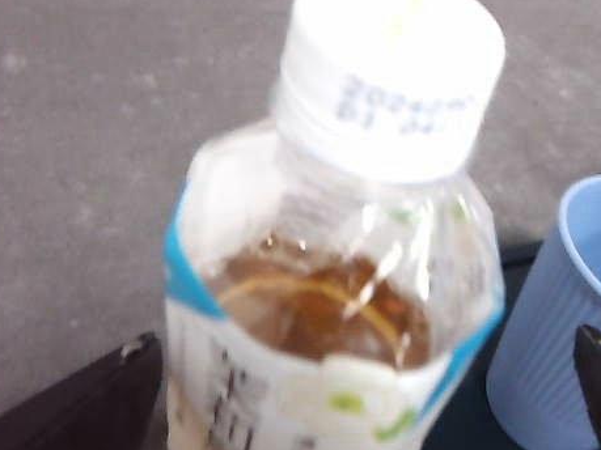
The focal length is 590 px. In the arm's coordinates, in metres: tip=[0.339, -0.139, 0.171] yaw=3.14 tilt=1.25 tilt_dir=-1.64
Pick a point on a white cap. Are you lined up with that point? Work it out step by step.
White cap: at (393, 66)
Where the gripper would land, going straight down: (374, 346)
Error right in the picture ≈ -0.010 m (as if seen from straight overhead; perspective puts the point's pixel right of the landing spot)
Error up in the picture ≈ -0.009 m (as if seen from straight overhead; perspective puts the point's pixel above the landing spot)
Picture right, in the arm's axes = (cos(yaw), sin(yaw)) = (cos(3.14), sin(3.14)) = (-1.000, 0.002)
Picture up, in the arm's axes = (-sin(yaw), cos(yaw)) = (-0.002, -1.000)
Move = error right × picture right + error up × picture up = -0.010 × (-1.000, 0.002) + (-0.009) × (-0.002, -1.000) = (0.010, 0.009) m
Goal = tip + move = (0.339, -0.139) + (0.010, 0.009) = (0.349, -0.130) m
Distance to move = √(0.010² + 0.009²) = 0.013 m
Lined up (within 0.02 m)? 0.013 < 0.02, so yes
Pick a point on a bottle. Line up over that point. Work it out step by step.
Bottle: at (335, 321)
Where the gripper would land, going straight down: (374, 346)
Error right in the picture ≈ -0.011 m
Error up in the picture ≈ -0.017 m (as if seen from straight overhead; perspective puts the point's pixel above the landing spot)
Picture right, in the arm's axes = (cos(yaw), sin(yaw)) = (cos(3.14), sin(3.14)) = (-1.000, 0.002)
Picture up, in the arm's axes = (-sin(yaw), cos(yaw)) = (-0.002, -1.000)
Move = error right × picture right + error up × picture up = -0.011 × (-1.000, 0.002) + (-0.017) × (-0.002, -1.000) = (0.011, 0.017) m
Goal = tip + move = (0.339, -0.139) + (0.011, 0.017) = (0.350, -0.122) m
Distance to move = √(0.011² + 0.017²) = 0.02025 m
Lined up before the move (within 0.02 m)? 0.02025 ≥ 0.02, so no
